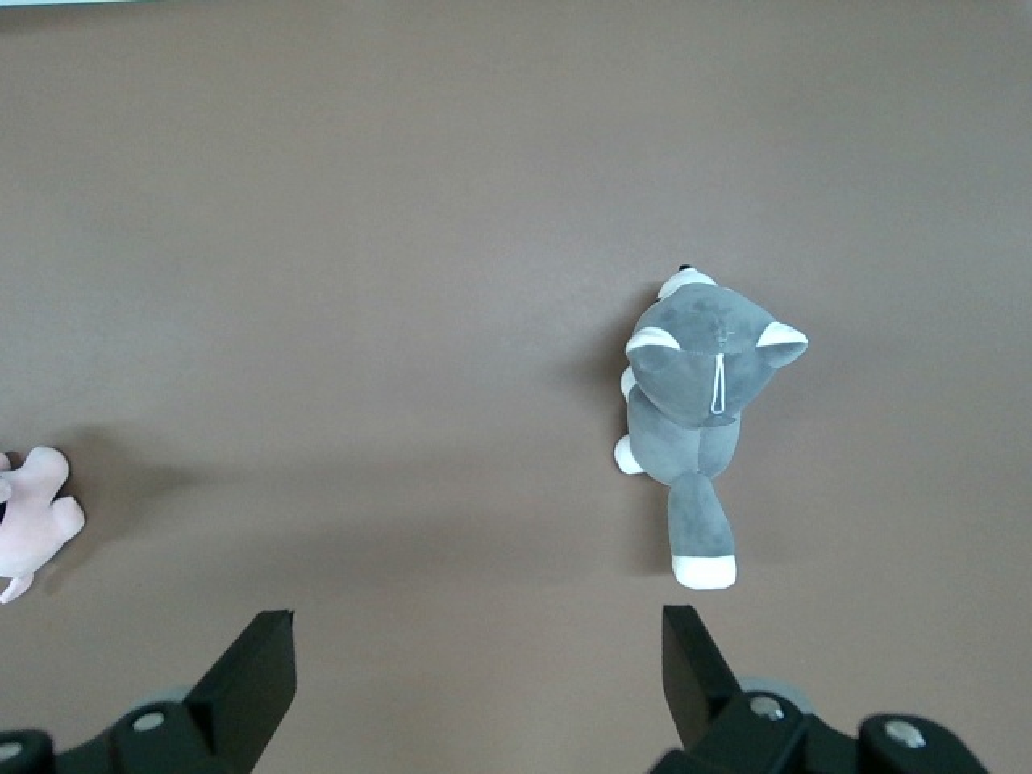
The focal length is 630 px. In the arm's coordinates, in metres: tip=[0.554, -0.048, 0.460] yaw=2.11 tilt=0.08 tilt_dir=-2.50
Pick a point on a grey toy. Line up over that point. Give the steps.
Grey toy: at (703, 350)
Spot straight below the gripper: (509, 434)
Error right in the image ≈ 0.151 m
Error up in the image ≈ 0.077 m
Image right, in the arm's axes = (cos(yaw), sin(yaw)) = (cos(2.11), sin(2.11)) = (-0.513, 0.858)
Image up, in the arm's axes = (-sin(yaw), cos(yaw)) = (-0.858, -0.513)
Move = error right * image right + error up * image up = 0.151 * (-0.513, 0.858) + 0.077 * (-0.858, -0.513) = (-0.144, 0.090) m
Goal = tip + move = (0.554, -0.048) + (-0.144, 0.090) = (0.410, 0.042) m
Distance to move = sqrt((-0.144)^2 + 0.090^2) = 0.170 m
Already lined up (within 0.02 m)? 0.170 >= 0.02, so no
